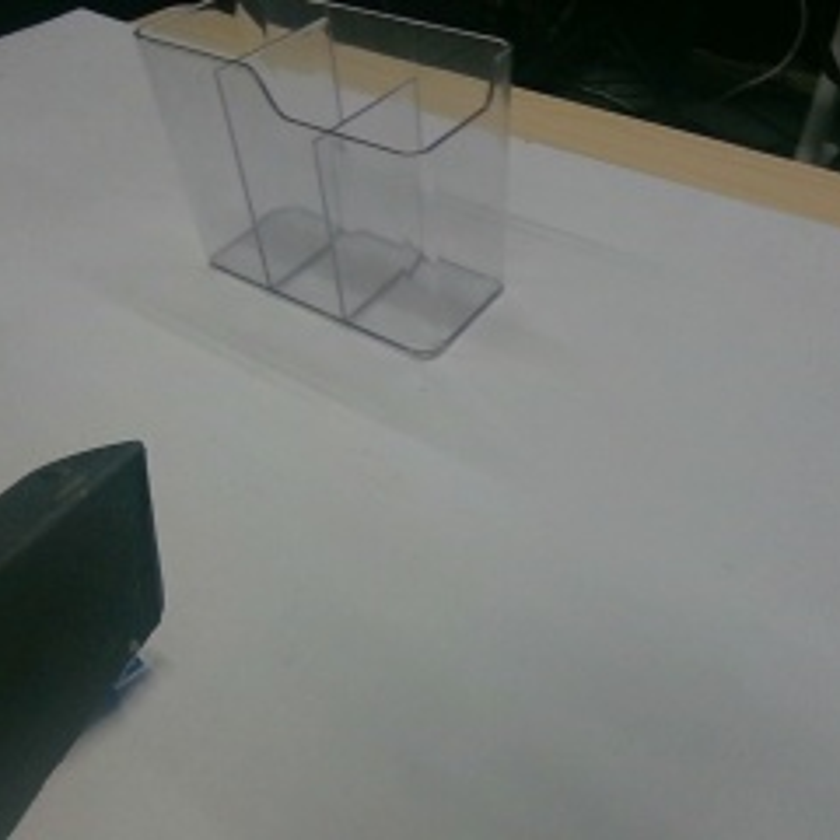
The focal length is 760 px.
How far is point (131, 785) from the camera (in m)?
0.19
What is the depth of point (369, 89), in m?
0.29
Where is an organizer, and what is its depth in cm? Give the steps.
Pixel: (327, 103)
Endpoints: (179, 173), (505, 182)
Span in pixels = sqrt((505 - 179)^2 + (182 - 173)^2) = 326 px
Physical span: about 13.2 cm
Distance = focal length * physical span / span in pixels = 760 * 13.2 / 326 = 30.8 cm
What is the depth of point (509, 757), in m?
0.19
